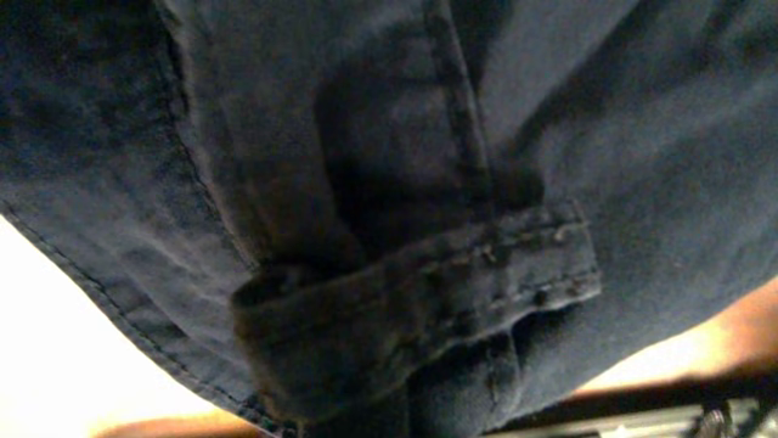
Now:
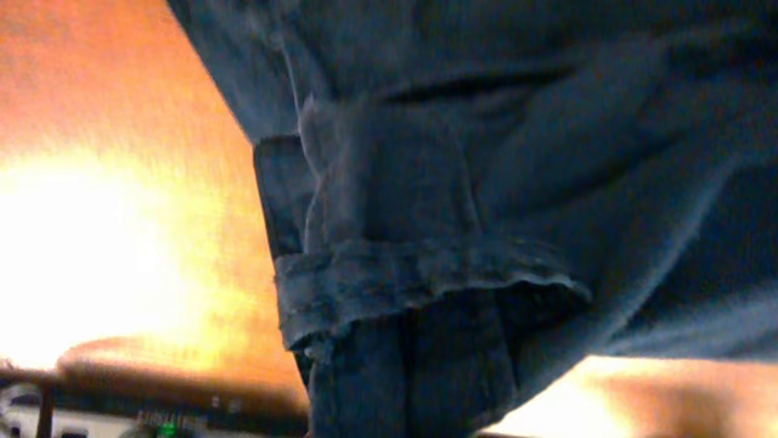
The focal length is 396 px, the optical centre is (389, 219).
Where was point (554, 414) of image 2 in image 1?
[634, 372]
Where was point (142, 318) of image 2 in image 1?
[160, 404]
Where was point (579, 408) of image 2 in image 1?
[662, 361]
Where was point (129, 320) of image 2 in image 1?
[147, 409]
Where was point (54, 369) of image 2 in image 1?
out of view
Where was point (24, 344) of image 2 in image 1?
out of view
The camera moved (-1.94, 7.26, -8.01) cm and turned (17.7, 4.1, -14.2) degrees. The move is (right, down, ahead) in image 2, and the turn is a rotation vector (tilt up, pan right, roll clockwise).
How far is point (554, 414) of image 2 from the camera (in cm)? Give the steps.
Same point in image 1: (634, 372)
Lens distortion: small
Corrected for the turn = (634, 372) rotated by (-17.7, -4.1, 14.2) degrees = (576, 593)
Disparity in y = 593 - 414 = 179 px
Pixels from centre = 593 - 219 = 374 px
Depth = (focal length * move down - pixels from centre * move ahead) / disparity = (396 * 7.26 - 374 * (-8.01)) / 179 = (2874.96 - (-2995.74)) / 179 = 5870.7 / 179 = 32.8 cm
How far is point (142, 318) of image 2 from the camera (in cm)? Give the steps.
Same point in image 1: (160, 404)
Lens distortion: small
Corrected for the turn = (160, 404) rotated by (-17.7, -4.1, 14.2) degrees = (0, 509)
Disparity in y = 509 - 318 = 191 px
Pixels from centre = 509 - 219 = 290 px
Depth = (focal length * move down - pixels from centre * move ahead) / disparity = (396 * 7.26 - 290 * (-8.01)) / 191 = (2874.96 - (-2322.9)) / 191 = 5197.86 / 191 = 27.2 cm
